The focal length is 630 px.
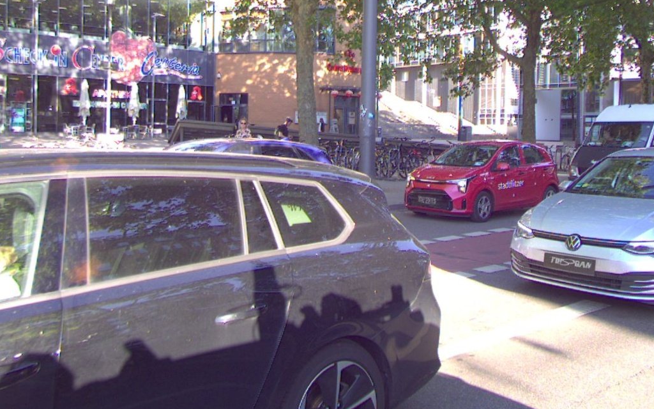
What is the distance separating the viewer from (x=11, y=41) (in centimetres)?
3677

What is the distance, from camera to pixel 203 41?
46154 millimetres

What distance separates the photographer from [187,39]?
44.0 m

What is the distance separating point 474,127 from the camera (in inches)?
2710

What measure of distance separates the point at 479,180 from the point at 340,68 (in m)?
34.5

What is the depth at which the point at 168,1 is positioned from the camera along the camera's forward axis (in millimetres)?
42603

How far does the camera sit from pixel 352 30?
17762 mm

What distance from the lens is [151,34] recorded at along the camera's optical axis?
41314mm

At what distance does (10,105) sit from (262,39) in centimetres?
1708

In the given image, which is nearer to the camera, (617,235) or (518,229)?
(617,235)

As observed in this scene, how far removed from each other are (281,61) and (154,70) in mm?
8794

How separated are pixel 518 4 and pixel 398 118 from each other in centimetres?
4125

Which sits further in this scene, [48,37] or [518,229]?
[48,37]

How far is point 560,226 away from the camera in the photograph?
6097 mm

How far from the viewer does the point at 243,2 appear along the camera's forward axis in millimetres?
25918

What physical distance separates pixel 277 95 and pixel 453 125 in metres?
28.5

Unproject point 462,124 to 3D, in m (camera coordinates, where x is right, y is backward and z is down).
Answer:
(13.12, -61.48, -7.44)

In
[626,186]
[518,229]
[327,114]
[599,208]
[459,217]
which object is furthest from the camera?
[327,114]

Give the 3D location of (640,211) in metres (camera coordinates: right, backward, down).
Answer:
(2.84, -5.89, 0.05)

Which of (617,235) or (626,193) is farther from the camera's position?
(626,193)

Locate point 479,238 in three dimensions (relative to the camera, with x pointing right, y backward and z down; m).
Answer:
(2.26, -9.60, 0.47)

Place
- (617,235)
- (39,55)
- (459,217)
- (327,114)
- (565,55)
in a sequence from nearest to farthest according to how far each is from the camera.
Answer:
(617,235) → (459,217) → (565,55) → (39,55) → (327,114)

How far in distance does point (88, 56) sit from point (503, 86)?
165 ft
